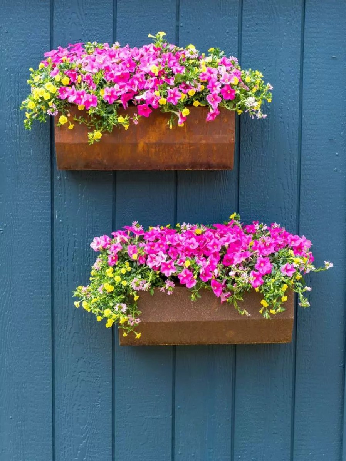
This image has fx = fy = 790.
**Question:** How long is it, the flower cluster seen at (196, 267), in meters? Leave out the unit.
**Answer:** 0.808

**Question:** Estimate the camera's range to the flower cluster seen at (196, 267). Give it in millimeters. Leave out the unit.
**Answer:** 2483

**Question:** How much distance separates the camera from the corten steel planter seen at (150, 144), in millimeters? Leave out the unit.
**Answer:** 2507

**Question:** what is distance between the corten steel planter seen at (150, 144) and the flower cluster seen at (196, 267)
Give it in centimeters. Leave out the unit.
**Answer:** 41.6

